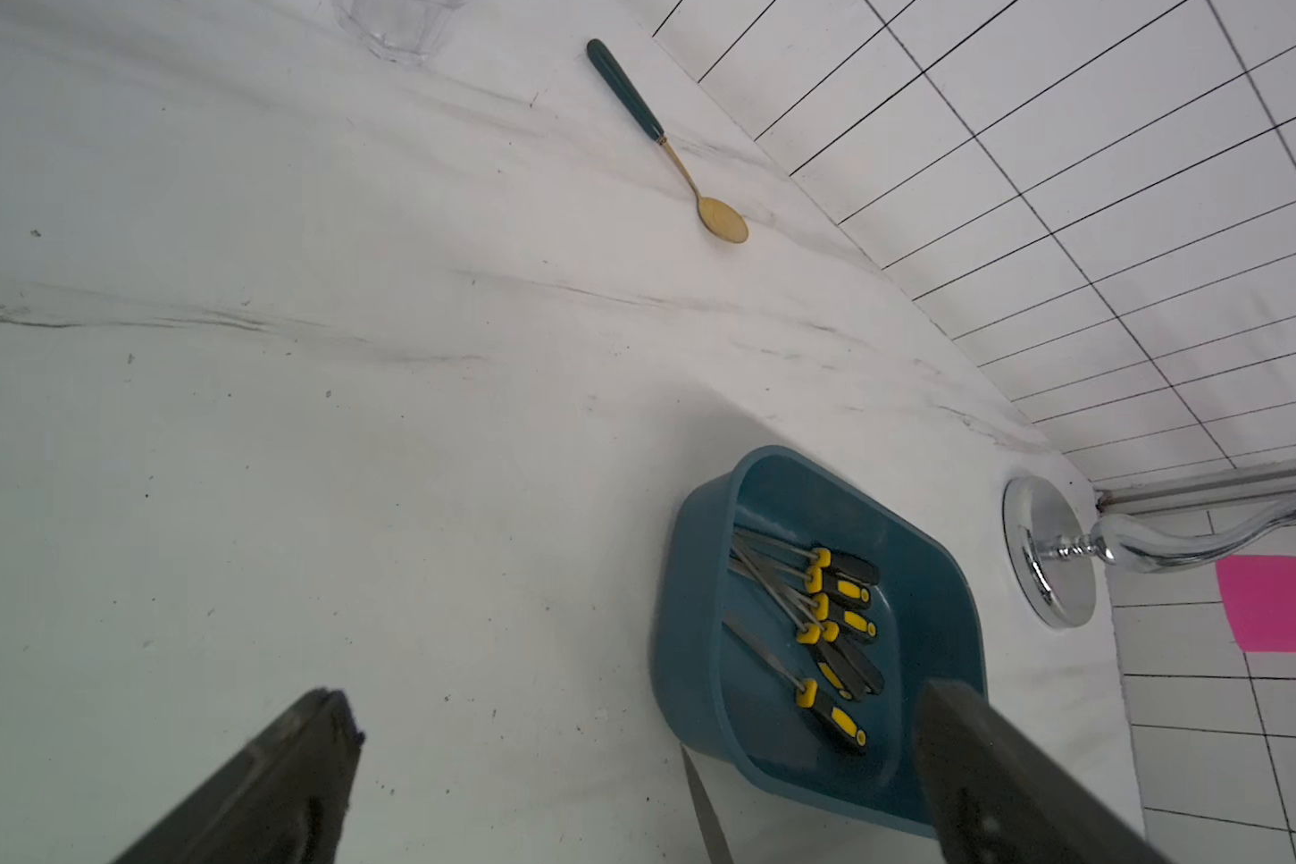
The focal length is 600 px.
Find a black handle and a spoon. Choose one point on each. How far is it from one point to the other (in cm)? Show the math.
Black handle: at (602, 60), depth: about 46.3 cm
Spoon: at (722, 220), depth: about 49.1 cm
Difference across the image: about 14.6 cm
Depth difference = 49.1 - 46.3 = 2.8 cm
Distance = sqrt(difference across the image^2 + depth difference^2) = sqrt(14.6^2 + 2.8^2) = 14.9 cm
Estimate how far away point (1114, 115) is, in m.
0.496
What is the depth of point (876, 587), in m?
0.463
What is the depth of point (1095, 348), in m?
0.664
